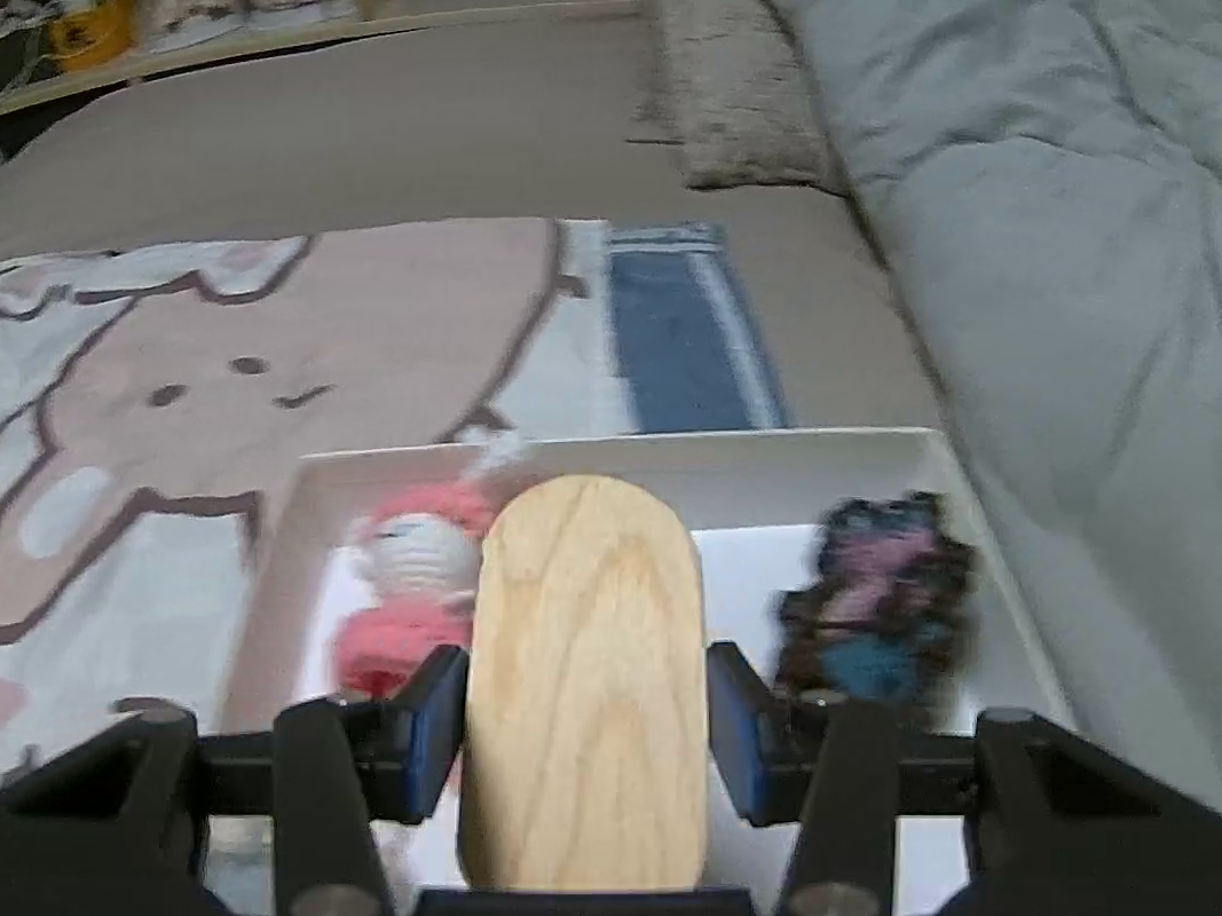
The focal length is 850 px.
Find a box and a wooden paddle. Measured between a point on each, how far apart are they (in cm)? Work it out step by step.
Box: pixel (755, 497), depth ≈ 36.0 cm
Wooden paddle: pixel (583, 791), depth ≈ 11.9 cm
Offset in the image plane ≈ 7.7 cm
Depth offset = 36.0 − 11.9 = 24.1 cm
Straight-line distance = √(offset in the image plane² + depth offset²) = √(7.7² + 24.1²) = 25.3 cm
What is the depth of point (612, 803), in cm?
11.8
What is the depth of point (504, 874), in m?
0.113
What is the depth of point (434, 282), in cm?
51.1
